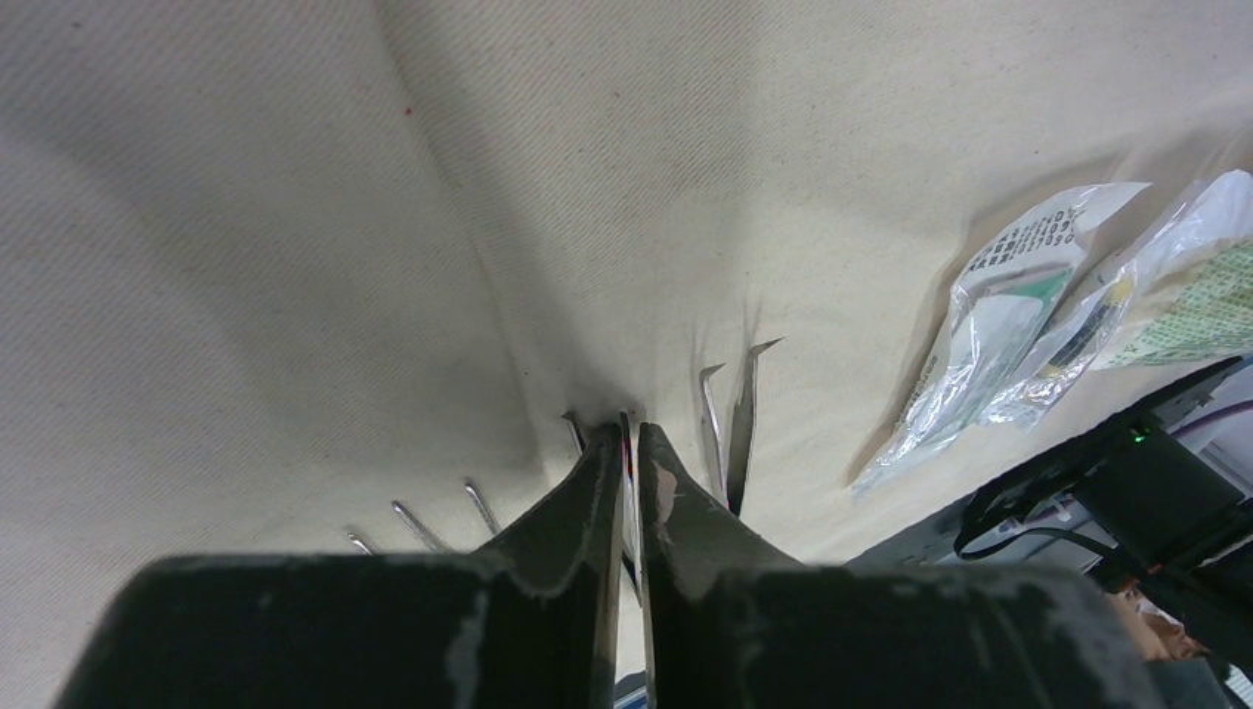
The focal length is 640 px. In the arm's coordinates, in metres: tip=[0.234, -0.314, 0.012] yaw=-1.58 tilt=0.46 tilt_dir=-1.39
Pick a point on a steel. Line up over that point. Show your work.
Steel: pixel (415, 525)
Where the gripper would land: (628, 435)
Gap right in the picture ≈ -0.050 m
Gap up in the picture ≈ -0.001 m
Picture right, in the arm's axes = (cos(yaw), sin(yaw)) = (cos(-1.58), sin(-1.58)) = (-0.009, -1.000)
Picture up, in the arm's axes = (-sin(yaw), cos(yaw)) = (1.000, -0.009)
Move = gap right × picture right + gap up × picture up = -0.050 × (-0.009, -1.000) + (-0.001) × (1.000, -0.009) = (-0.001, 0.050) m
Target = tip + move = (0.234, -0.314) + (-0.001, 0.050) = (0.233, -0.264) m
Length of the move = √((-0.001)² + 0.050²) = 0.050 m
Lined up to begin with (within 0.02 m)? 0.050 ≥ 0.02, so no
